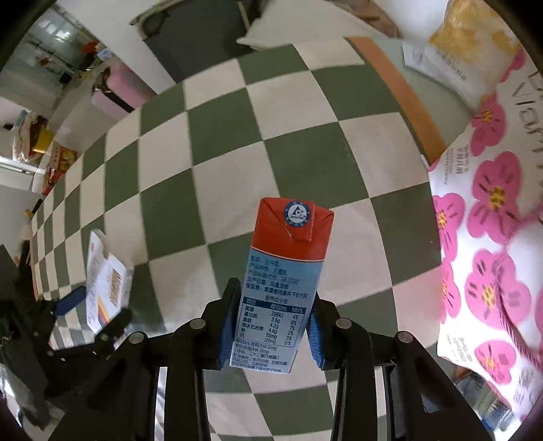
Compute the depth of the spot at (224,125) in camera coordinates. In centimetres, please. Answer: Somewhere near 20.7 centimetres.
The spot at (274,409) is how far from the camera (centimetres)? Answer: 18.2 centimetres, roughly.
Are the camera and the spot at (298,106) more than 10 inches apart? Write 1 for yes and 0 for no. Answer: 0
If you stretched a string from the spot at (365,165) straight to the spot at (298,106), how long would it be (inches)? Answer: Straight line: 3.8 inches.
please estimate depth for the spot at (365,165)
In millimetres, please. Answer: 183 millimetres or so.
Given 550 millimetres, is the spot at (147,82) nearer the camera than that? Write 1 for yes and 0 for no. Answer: 0
